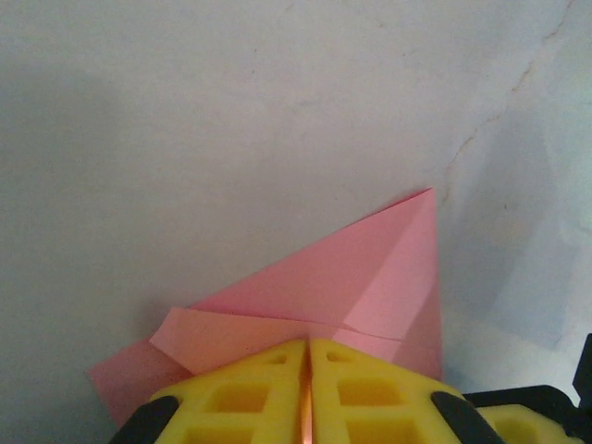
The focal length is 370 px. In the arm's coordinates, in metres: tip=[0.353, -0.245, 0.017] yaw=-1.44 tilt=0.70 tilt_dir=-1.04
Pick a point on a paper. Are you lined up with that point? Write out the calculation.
Paper: at (351, 268)
Spot straight below the gripper: (301, 355)
Gap right in the picture ≈ 0.017 m
Gap up in the picture ≈ 0.020 m
Picture right, in the arm's axes = (cos(yaw), sin(yaw)) = (cos(-1.44), sin(-1.44)) = (0.130, -0.991)
Picture up, in the arm's axes = (-sin(yaw), cos(yaw)) = (0.991, 0.130)
Move = gap right · picture right + gap up · picture up = 0.017 · (0.130, -0.991) + 0.020 · (0.991, 0.130) = (0.022, -0.014) m
Target = tip + move = (0.353, -0.245) + (0.022, -0.014) = (0.375, -0.259) m
Length of the move = √(0.022² + (-0.014)²) = 0.026 m
Lined up (within 0.02 m)? 0.026 ≥ 0.02, so no
